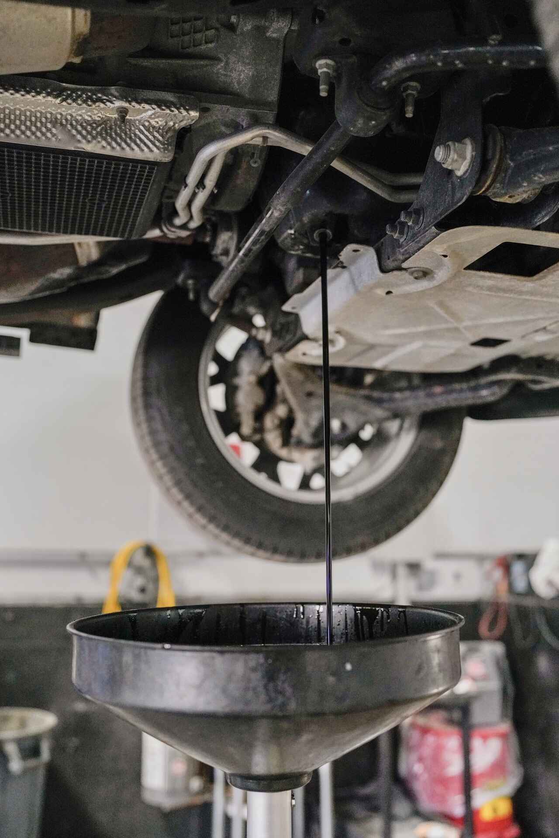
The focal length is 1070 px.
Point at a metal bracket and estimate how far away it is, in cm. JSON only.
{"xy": [439, 177], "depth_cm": 112.8}
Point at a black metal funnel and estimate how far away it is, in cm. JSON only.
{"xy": [267, 680], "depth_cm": 94.1}
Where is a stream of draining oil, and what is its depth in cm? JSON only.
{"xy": [328, 441], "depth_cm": 122.6}
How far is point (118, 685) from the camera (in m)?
0.983
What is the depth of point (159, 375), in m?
1.824
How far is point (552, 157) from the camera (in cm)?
105.3
